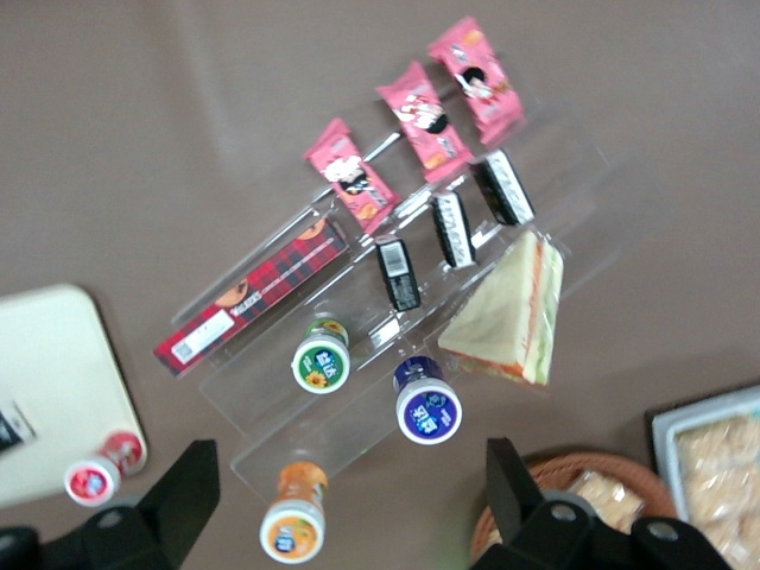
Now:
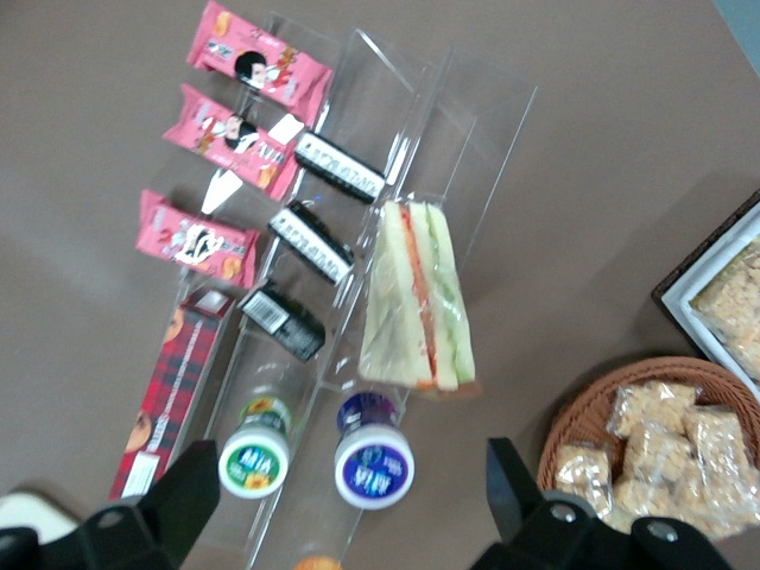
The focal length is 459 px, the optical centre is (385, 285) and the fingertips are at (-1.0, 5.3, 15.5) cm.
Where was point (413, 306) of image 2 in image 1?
[526, 312]
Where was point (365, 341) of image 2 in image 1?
[456, 321]
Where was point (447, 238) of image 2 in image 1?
[559, 279]
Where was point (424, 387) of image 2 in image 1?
[515, 370]
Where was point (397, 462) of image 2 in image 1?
[449, 416]
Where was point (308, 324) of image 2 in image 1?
[415, 286]
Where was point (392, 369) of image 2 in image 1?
[487, 347]
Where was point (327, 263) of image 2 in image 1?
[458, 249]
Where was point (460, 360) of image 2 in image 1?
[542, 366]
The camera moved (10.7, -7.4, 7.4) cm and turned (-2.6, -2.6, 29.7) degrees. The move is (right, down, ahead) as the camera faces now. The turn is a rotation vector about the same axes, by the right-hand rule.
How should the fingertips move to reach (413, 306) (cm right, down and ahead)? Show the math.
In image 1: (526, 312)
Lens distortion: small
Corrected for the turn = (526, 312) rotated by (2.6, 2.6, -29.7) degrees = (538, 212)
Disparity in x = 538 − 413 = 125 px
Pixels from centre = 538 − 385 = 153 px
Depth = (focal length × move right − pixels from centre × move ahead) / disparity = (459 × 10.7 − 153 × 7.4) / 125 = (4911.3 − 1132.2) / 125 = 3779.1 / 125 = 30.2 cm
Right of the camera = (x − centre x) × depth / focal length = (413 − 385) × 30.2 / 459 = 1.8 cm
Down from the camera = (y − centre y) × depth / focal length = (306 − 285) × 30.2 / 459 = 1.4 cm
From the fingertips = (right, down, depth) − fingertips = (1.8, 1.4, 30.2) − (-1.0, 5.3, 15.5) = (2.8, -3.9, 14.7) cm
Between the fingers? no
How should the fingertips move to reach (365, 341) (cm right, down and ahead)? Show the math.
In image 1: (456, 321)
Lens distortion: small
Corrected for the turn = (456, 321) rotated by (2.6, 2.6, -29.7) degrees = (480, 256)
Disparity in x = 480 − 365 = 115 px
Pixels from centre = 480 − 385 = 95 px
Depth = (focal length × move right − pixels from centre × move ahead) / disparity = (459 × 10.7 − 95 × 7.4) / 115 = (4911.3 − 703) / 115 = 4208.3 / 115 = 36.6 cm
Right of the camera = (x − centre x) × depth / focal length = (365 − 385) × 36.6 / 459 = -1.6 cm
Down from the camera = (y − centre y) × depth / focal length = (341 − 285) × 36.6 / 459 = 4.5 cm
From the fingertips = (right, down, depth) − fingertips = (-1.6, 4.5, 36.6) − (-1.0, 5.3, 15.5) = (-0.6, -0.8, 21.1) cm
Between the fingers? no
